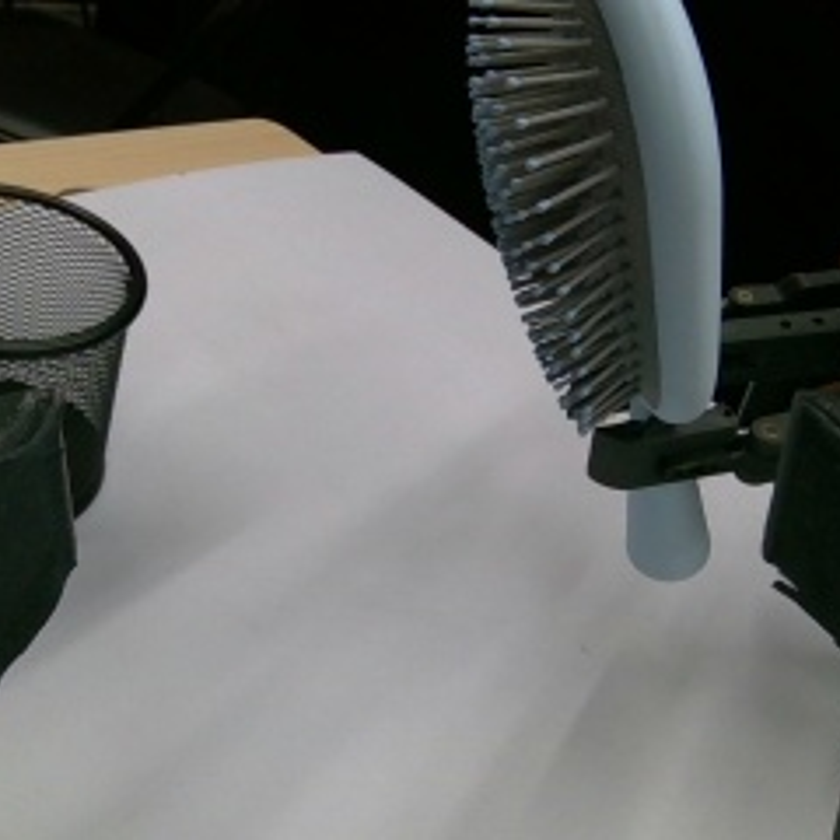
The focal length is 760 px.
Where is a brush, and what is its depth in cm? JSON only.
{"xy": [589, 92], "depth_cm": 14.9}
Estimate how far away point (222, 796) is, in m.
0.243
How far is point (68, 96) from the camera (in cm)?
97.1
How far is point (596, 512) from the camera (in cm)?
41.4
